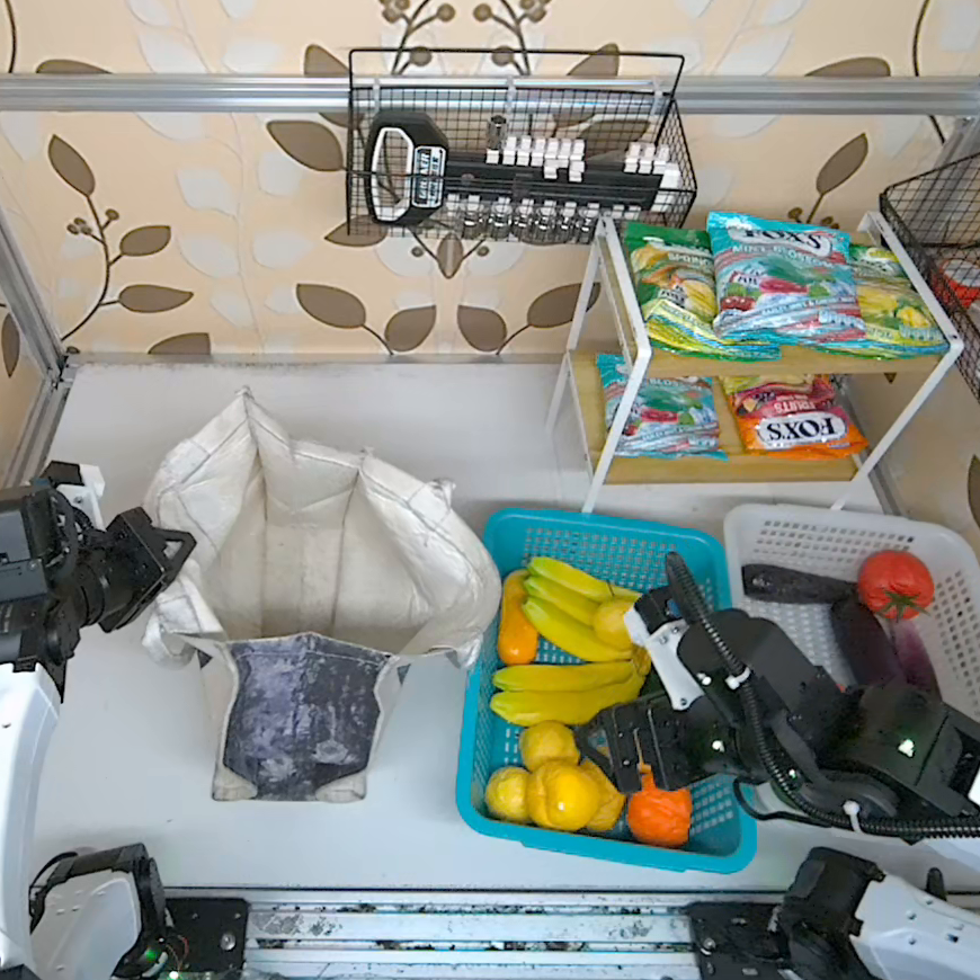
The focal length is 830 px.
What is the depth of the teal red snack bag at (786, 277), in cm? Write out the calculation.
Edge pixels: (714, 277), (857, 277)
True size ≈ 13.6 cm
Size in the image = 857 − 714 = 143 px
Distance = focal length × true size / size in the image = 830 × 13.6 / 143 = 78.9 cm
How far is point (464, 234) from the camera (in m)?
0.904
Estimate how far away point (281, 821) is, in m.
0.835
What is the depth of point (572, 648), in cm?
90.8
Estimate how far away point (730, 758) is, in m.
0.596
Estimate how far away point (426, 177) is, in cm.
85.3
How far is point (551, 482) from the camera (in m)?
1.100
